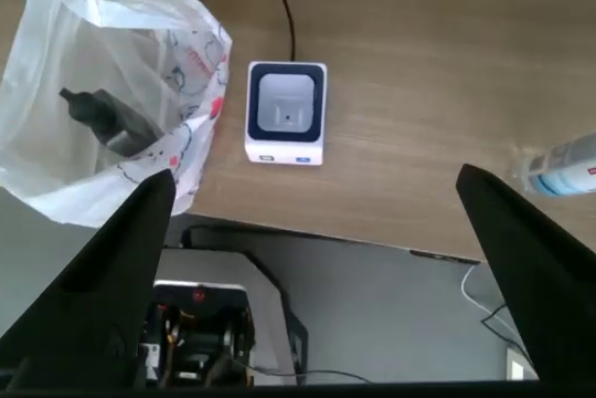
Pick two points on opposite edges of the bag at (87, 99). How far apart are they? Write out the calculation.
Physical size: about 25.8 cm
Edges: (3, 74), (212, 136)
Apparent size = sqrt((212 - 3)^2 + (136 - 74)^2) = 218 px
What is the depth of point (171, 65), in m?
0.49
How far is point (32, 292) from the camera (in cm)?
121.2
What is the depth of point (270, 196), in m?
0.47
